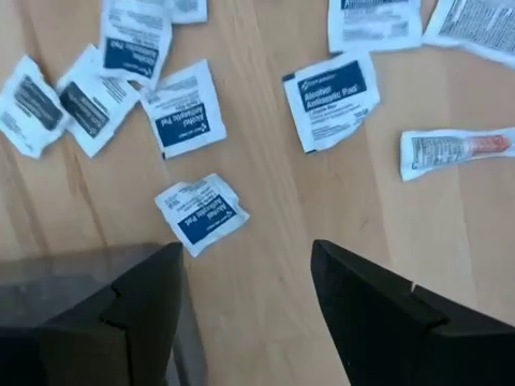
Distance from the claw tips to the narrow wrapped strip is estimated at 16.7 centimetres.
